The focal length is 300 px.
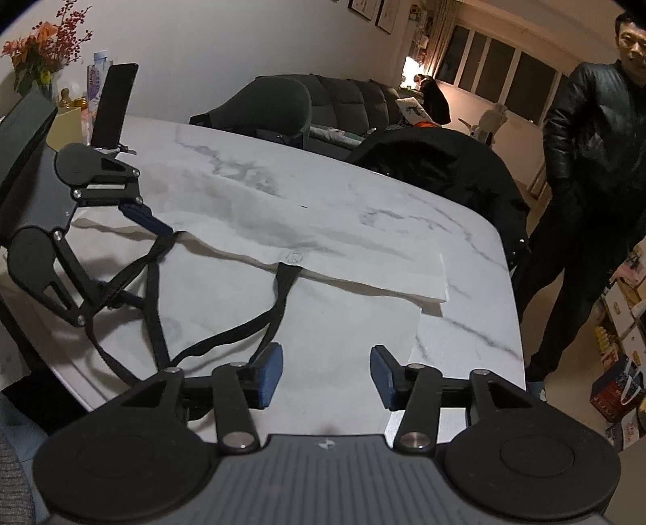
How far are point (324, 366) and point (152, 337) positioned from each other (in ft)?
0.467

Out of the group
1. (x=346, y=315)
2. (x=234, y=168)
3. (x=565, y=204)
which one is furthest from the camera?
(x=565, y=204)

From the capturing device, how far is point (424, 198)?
532mm

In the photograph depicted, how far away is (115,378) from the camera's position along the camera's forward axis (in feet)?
0.583

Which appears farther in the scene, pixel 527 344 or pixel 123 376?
pixel 527 344

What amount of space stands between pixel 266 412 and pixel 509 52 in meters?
5.504

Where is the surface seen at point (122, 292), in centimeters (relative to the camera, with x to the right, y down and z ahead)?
(-17.6, 1.1, 21.6)

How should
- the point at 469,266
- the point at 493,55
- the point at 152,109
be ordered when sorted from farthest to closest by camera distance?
the point at 493,55 → the point at 152,109 → the point at 469,266

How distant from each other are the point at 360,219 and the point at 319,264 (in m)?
0.132

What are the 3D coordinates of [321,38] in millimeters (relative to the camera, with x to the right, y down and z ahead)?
(-39, -1677, 1590)

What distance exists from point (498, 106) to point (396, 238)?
161.58 inches

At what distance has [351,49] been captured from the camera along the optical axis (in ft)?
6.668

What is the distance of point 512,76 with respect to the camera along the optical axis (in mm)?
3256

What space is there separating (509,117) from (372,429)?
16.808ft

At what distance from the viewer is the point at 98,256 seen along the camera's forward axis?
262 mm

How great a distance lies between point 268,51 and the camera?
127.7 cm

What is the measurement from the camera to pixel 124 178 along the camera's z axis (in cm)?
20.7

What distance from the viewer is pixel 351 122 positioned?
197.3 cm

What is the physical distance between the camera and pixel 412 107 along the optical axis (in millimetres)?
2985

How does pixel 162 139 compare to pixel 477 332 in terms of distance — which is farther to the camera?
pixel 162 139

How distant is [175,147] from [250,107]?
0.811 metres

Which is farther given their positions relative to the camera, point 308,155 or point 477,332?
point 308,155

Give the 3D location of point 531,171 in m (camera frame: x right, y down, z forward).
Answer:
(3.253, -1.722, 3.744)
